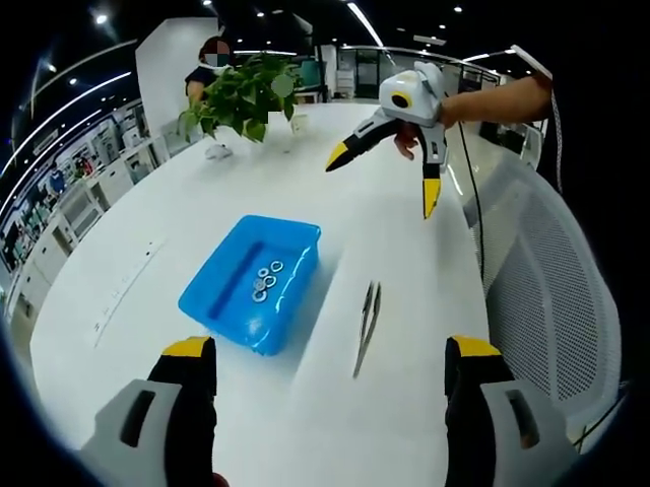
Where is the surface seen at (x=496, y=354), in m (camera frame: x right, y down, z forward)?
(0.080, 0.053, 0.070)

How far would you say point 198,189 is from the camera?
0.491m

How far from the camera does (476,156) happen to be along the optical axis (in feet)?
8.730

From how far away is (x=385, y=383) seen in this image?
178 mm

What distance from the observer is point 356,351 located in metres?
0.206

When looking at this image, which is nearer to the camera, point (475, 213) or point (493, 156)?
point (475, 213)

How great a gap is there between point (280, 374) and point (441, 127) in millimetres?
357

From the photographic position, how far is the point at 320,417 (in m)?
0.156

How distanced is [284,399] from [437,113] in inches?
14.89

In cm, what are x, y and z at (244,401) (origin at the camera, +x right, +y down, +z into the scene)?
(-8.8, 16.1, 16.4)

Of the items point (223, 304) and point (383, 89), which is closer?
point (383, 89)

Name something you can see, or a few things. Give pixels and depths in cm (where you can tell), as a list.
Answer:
- mesh chair (548, 273)
- tweezers (368, 326): 22.6 cm

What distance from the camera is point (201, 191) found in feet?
1.577

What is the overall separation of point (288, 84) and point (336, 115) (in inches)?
25.49

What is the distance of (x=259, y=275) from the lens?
0.278 m

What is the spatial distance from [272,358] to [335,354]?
0.223ft

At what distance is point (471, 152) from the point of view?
2782 millimetres

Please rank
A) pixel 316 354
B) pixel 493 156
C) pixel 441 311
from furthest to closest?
1. pixel 493 156
2. pixel 441 311
3. pixel 316 354
